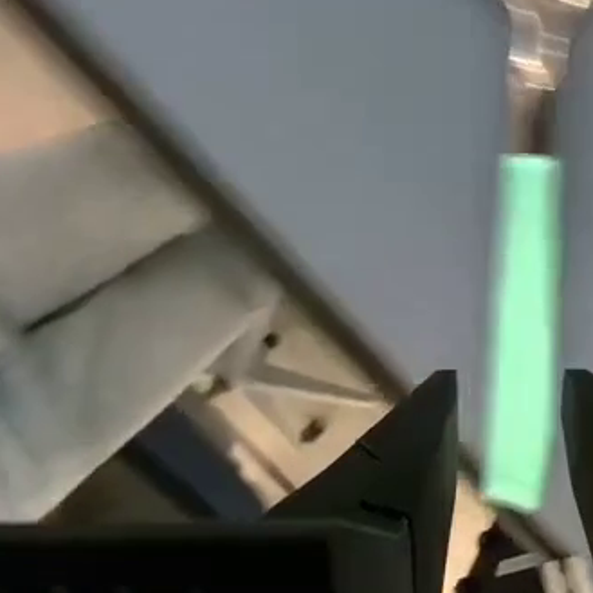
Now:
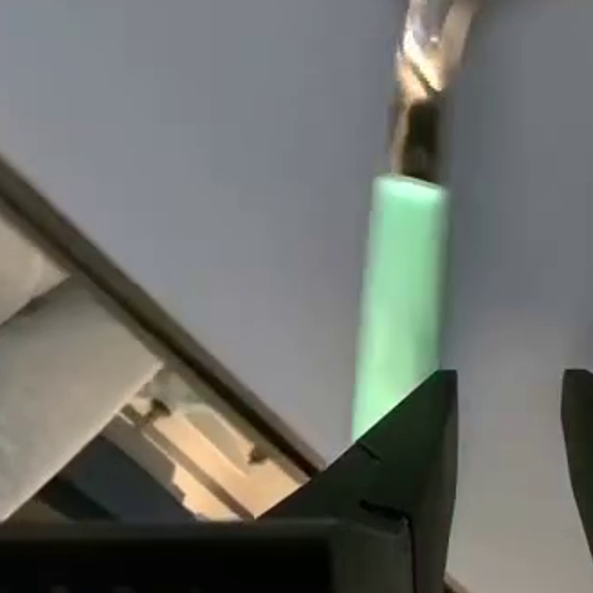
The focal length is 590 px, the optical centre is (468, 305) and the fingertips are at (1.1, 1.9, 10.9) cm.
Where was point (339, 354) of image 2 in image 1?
[468, 305]
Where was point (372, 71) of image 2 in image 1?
[489, 74]
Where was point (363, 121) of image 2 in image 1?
[486, 112]
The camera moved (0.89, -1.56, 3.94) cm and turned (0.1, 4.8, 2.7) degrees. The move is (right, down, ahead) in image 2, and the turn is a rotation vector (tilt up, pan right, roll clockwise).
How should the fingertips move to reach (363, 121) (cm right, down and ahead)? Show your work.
Same point in image 1: (486, 112)
Lens distortion: small
With the camera's turn undone = (486, 112) rotated by (-0.1, -4.8, -2.7) degrees = (427, 113)
Shift in x = 427 - 363 = 64 px
Pixels from centre = 427 - 468 = -41 px
Depth = (focal length * move right - pixels from centre * move ahead) / shift = (590 * 0.89 - (-41) * 3.94) / 64 = (525.1 - (-161.54)) / 64 = 686.64 / 64 = 10.7 cm
Right of the camera = (x - centre x) * depth / focal length = (363 - 468) * 10.7 / 590 = -1.9 cm
Down from the camera = (y - centre y) * depth / focal length = (121 - 305) * 10.7 / 590 = -3.3 cm
From the fingertips = (right, down, depth) - fingertips = (-1.9, -3.3, 10.7) - (1.1, 1.9, 10.9) = (-3.0, -5.2, -0.2) cm
If I closed now, would that point be between the fingertips? no
